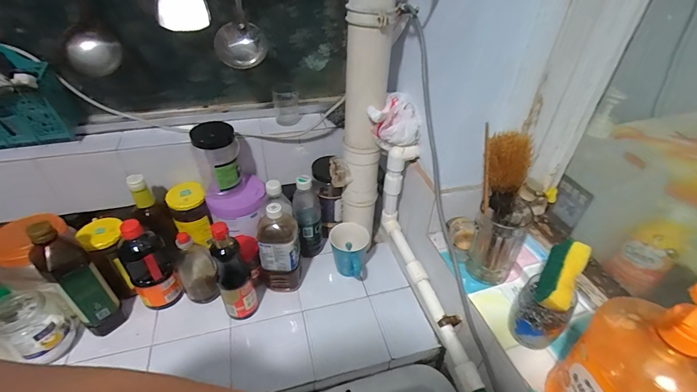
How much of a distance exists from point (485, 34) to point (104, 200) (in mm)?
812

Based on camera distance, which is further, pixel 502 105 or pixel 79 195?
pixel 79 195

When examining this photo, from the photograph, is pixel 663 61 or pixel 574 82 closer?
pixel 574 82

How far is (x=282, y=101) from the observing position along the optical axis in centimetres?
81.5

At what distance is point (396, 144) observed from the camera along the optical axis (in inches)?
25.80

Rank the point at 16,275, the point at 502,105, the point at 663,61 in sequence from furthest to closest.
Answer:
1. the point at 663,61
2. the point at 16,275
3. the point at 502,105

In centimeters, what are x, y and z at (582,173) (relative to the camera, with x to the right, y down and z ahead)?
(38.4, -3.7, 57.0)

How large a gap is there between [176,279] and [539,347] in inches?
27.09

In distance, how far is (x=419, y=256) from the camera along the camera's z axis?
30.38 inches

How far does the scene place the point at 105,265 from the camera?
68.9 cm

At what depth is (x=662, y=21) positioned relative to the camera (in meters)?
0.791

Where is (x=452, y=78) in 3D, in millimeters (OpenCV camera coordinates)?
(163, -183, 542)

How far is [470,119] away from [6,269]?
89.9 cm

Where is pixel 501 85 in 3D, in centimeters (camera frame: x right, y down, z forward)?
(23.5, -17.0, 53.2)

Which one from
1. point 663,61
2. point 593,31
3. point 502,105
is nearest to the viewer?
point 593,31

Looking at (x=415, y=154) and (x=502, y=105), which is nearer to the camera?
(x=502, y=105)

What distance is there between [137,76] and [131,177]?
0.663 feet

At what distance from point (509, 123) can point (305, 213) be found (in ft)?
1.489

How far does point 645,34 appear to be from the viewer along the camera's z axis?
0.812 metres

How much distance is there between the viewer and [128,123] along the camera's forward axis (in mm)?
760

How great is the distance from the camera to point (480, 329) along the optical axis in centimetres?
55.6

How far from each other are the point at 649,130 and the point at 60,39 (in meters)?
1.219

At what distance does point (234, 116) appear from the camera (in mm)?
807
